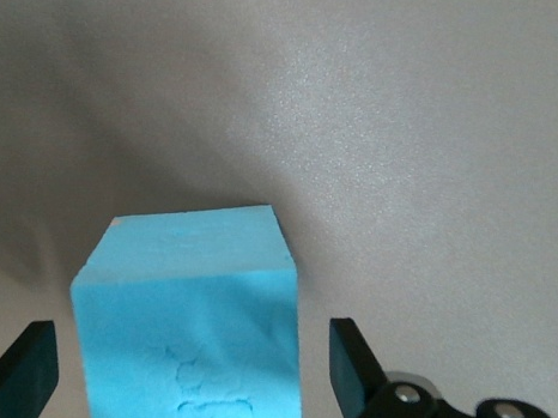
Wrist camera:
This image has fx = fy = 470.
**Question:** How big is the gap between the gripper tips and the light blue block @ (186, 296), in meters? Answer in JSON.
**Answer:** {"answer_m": 0.047}

